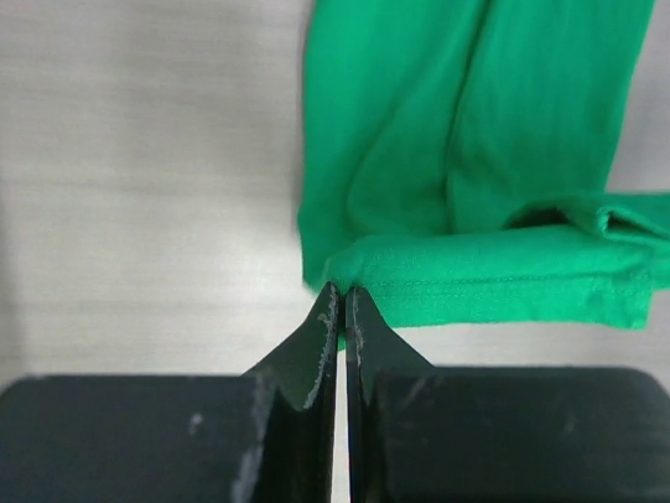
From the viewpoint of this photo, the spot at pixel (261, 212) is 267 mm away.
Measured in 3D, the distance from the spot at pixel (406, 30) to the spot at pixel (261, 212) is 123 mm.
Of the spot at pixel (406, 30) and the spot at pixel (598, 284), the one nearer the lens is the spot at pixel (598, 284).
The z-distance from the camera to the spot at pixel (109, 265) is 260 mm.
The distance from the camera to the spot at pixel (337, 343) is 105 mm.
